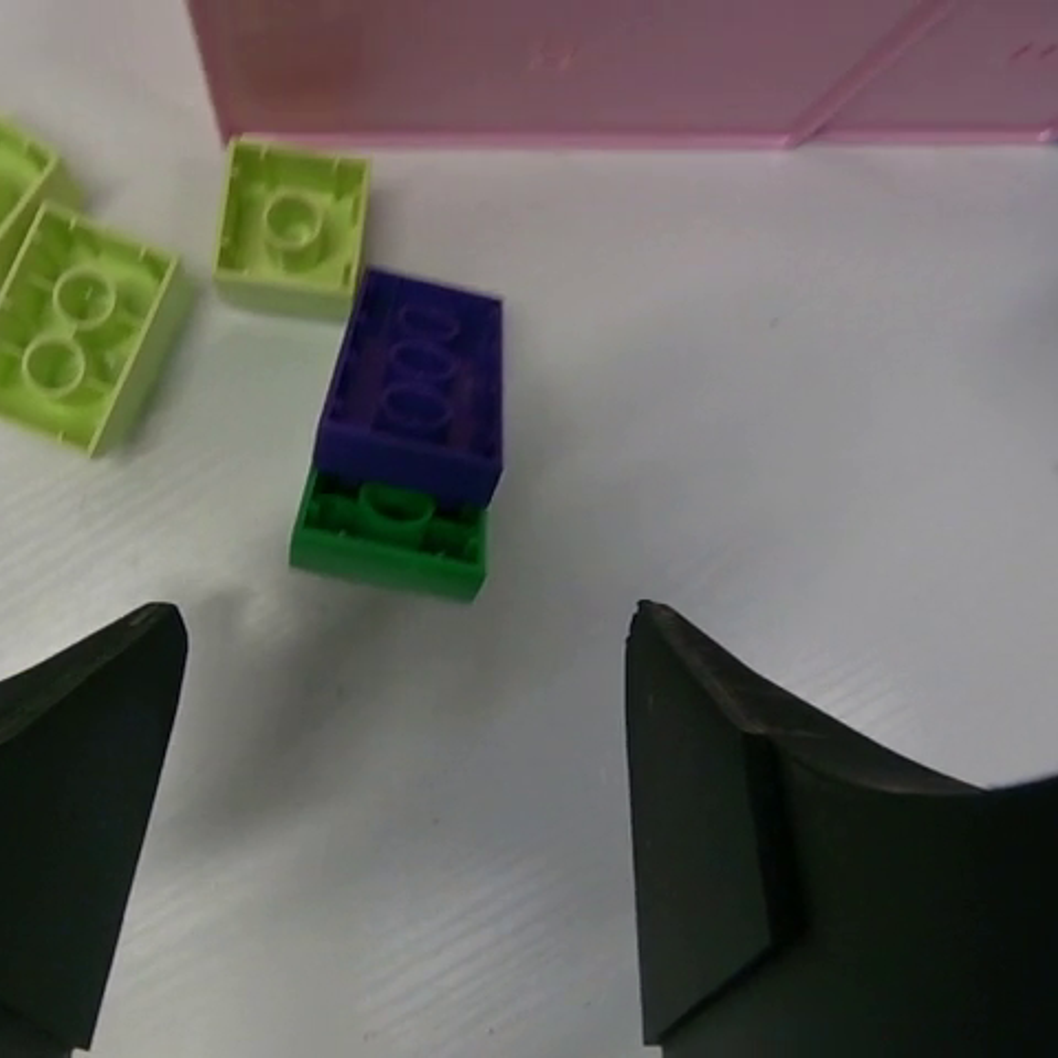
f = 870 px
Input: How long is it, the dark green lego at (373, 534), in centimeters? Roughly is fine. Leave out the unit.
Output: 3
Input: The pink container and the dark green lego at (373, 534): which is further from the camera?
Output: pink container
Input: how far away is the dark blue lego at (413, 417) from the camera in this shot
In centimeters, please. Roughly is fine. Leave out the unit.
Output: 16
